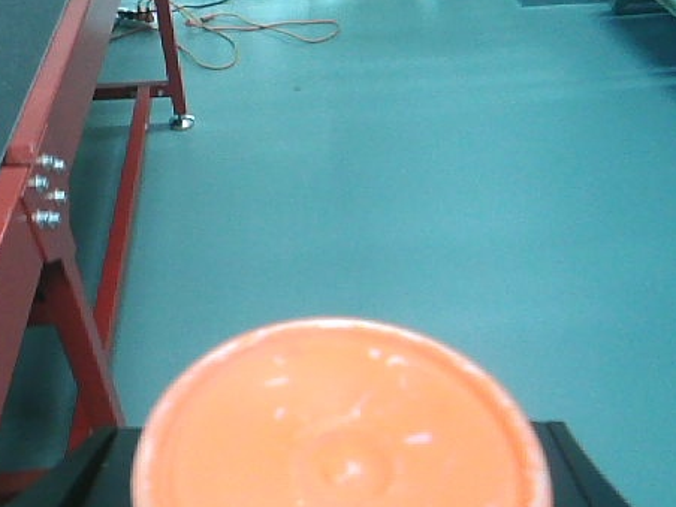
Relative to the camera, the orange round-lidded tub at pixel column 341, row 483 sits at a depth of 0.09 m.
Seen from the camera, the spot at column 598, row 30 lies at a depth of 2.78 m.
The spot at column 434, row 109 has a depth from the camera of 2.33 m.
The spot at column 515, row 48 is farther from the camera than the spot at column 326, row 259 by 0.89 m.
